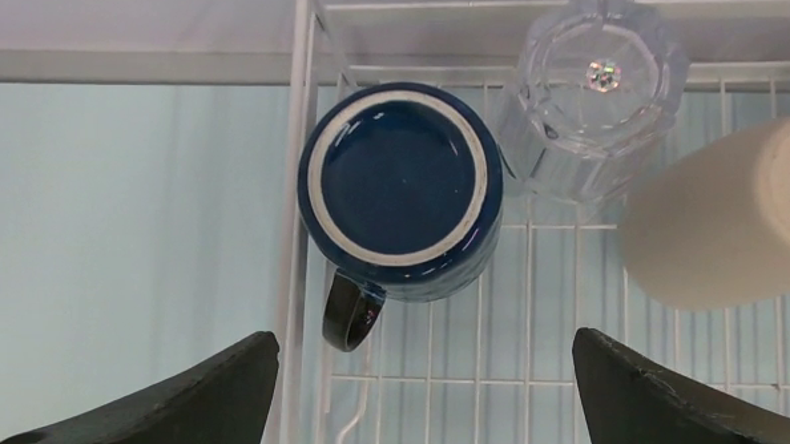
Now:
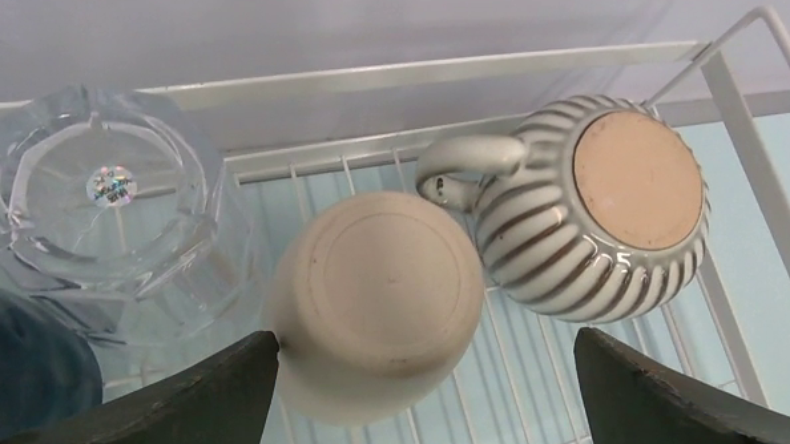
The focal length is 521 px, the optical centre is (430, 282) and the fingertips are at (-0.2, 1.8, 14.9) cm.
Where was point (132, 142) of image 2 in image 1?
[623, 43]
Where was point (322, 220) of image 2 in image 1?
[785, 126]
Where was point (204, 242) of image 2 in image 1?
[658, 130]
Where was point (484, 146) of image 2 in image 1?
out of view
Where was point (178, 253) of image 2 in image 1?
[640, 134]
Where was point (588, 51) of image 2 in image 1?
out of view
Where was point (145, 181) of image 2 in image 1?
[627, 74]
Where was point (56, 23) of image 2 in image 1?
out of view
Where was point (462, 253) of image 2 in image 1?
out of view
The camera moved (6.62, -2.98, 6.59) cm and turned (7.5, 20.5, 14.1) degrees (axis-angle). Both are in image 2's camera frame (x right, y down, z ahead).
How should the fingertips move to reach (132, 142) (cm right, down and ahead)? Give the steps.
Match in image 1: (623, 43)
Lens distortion: small
With the camera's turn undone = (623, 43) rotated by (-7.5, -20.5, -14.1) degrees = (376, 116)
Parallax in x = 376 − 132 = 244 px
Pixels from centre = 376 − 430 = -54 px
Depth = (focal length × move right − pixels from centre × move ahead) ÷ parallax = (521 × 6.62 − (-54) × 6.59) ÷ 244 = (3449.02 − (-355.86)) ÷ 244 = 3804.88 ÷ 244 = 15.6 cm
Right of the camera = (x − centre x) × depth ÷ focal length = (132 − 430) × 15.6 ÷ 521 = -8.9 cm
Down from the camera = (y − centre y) × depth ÷ focal length = (142 − 282) × 15.6 ÷ 521 = -4.2 cm
Offset = (right, down, depth) − fingertips = (-8.9, -4.2, 15.6) − (-0.2, 1.8, 14.9) = (-8.7, -6.0, 0.7) cm
Between the fingers? no
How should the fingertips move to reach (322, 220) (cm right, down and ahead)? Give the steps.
Match in image 1: (785, 126)
Lens distortion: small
With the camera's turn undone = (785, 126) rotated by (-7.5, -20.5, -14.1) degrees = (521, 167)
Parallax in x = 521 − 322 = 199 px
Pixels from centre = 521 − 430 = 91 px
Depth = (focal length × move right − pixels from centre × move ahead) ÷ parallax = (521 × 6.62 − 91 × 6.59) ÷ 199 = (3449.02 − 599.69) ÷ 199 = 2849.33 ÷ 199 = 14.3 cm
Right of the camera = (x − centre x) × depth ÷ focal length = (322 − 430) × 14.3 ÷ 521 = -3.0 cm
Down from the camera = (y − centre y) × depth ÷ focal length = (220 − 282) × 14.3 ÷ 521 = -1.7 cm
Offset = (right, down, depth) − fingertips = (-3.0, -1.7, 14.3) − (-0.2, 1.8, 14.9) = (-2.8, -3.5, -0.6) cm
Between the fingers? no
